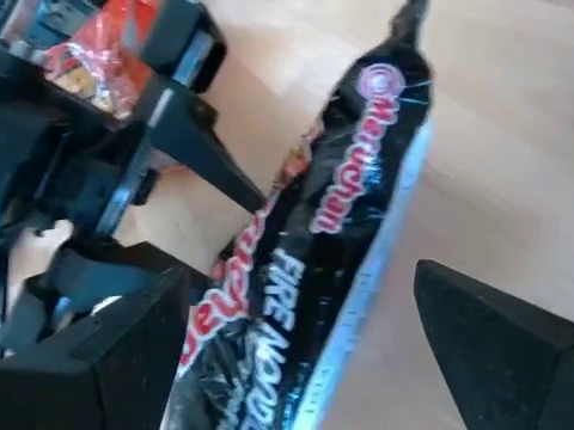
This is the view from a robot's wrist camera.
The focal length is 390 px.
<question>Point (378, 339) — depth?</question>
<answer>0.149 metres</answer>
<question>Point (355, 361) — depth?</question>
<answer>0.151 metres</answer>
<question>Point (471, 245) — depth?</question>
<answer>0.139 metres</answer>
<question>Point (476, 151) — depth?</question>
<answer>0.150 metres</answer>
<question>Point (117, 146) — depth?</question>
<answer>0.189 metres</answer>
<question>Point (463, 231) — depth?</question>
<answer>0.143 metres</answer>
